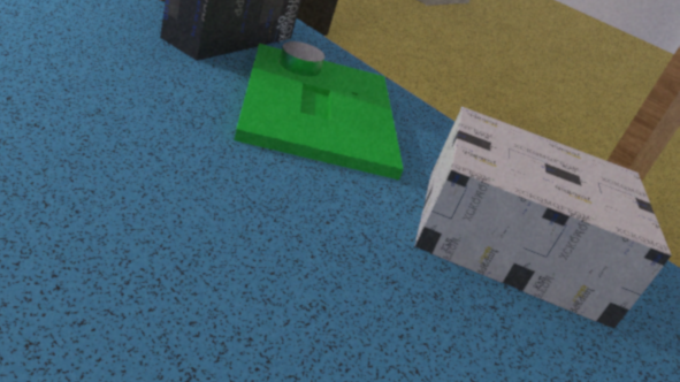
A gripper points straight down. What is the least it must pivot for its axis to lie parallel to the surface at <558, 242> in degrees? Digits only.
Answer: 0
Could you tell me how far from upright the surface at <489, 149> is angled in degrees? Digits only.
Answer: 90
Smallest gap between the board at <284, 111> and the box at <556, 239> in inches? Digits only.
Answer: 1.0
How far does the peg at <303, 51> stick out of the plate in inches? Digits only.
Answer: 0.7
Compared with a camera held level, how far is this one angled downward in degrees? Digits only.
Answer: 34
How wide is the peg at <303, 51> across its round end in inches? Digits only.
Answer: 1.9
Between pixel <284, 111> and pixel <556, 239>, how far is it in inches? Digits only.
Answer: 10.2
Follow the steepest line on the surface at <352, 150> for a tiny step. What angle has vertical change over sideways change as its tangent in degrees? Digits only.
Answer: 1
